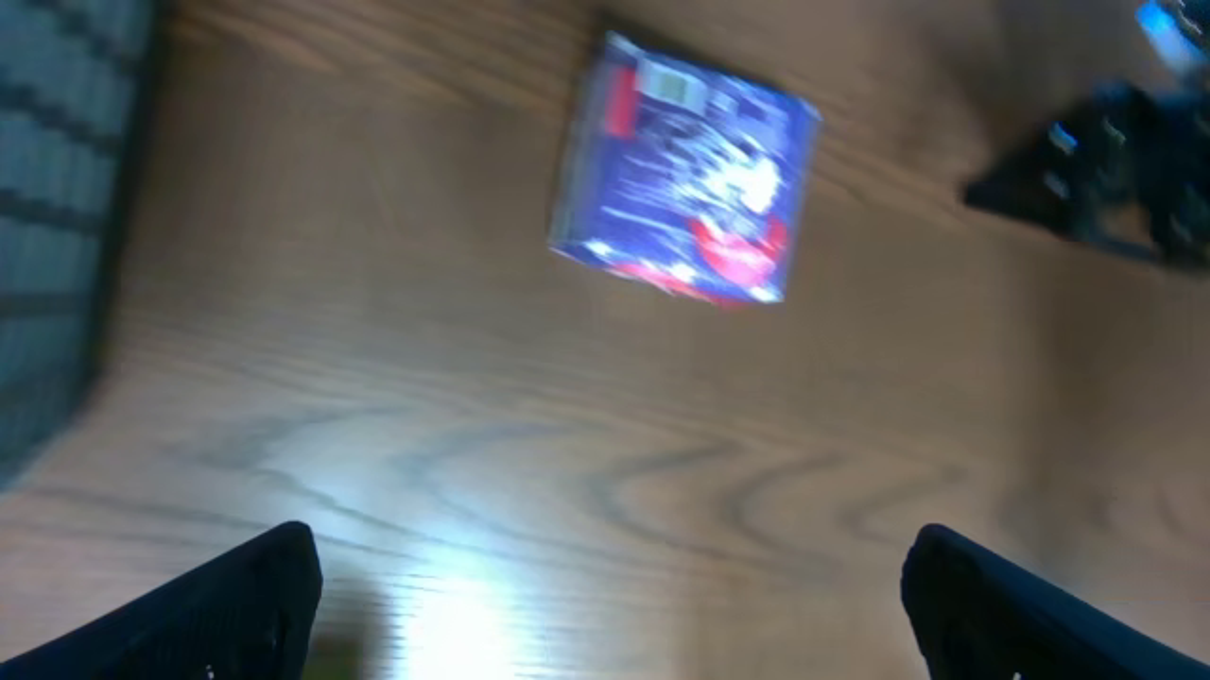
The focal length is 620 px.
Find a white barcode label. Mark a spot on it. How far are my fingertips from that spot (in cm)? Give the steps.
Where the fingertips would meet: at (604, 558), depth ≈ 9.5 cm
White barcode label: at (670, 85), depth ≈ 33.4 cm
Ahead = object depth - fingertip depth = 33.4 - 9.5 = 23.9 cm
Right of the fingertips ≈ 3.4 cm
Down from the fingertips ≈ -17.3 cm
Total distance = √(ahead² + right² + down²) = √(23.9² + 3.4² + (-17.3)²) = 29.7 cm
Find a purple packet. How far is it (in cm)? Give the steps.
Location: (691, 144)
Edges: (657, 284), (718, 70)
Span in pixels = √((718 - 657)² + (284 - 70)²) = 223 px
Physical span ≈ 12.5 cm
Distance from the camera = focal length · physical span / span in pixels = 620 · 12.5 / 223 = 34.8 cm
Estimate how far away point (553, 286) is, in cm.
37.9
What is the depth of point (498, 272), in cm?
37.0
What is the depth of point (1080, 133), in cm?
28.6
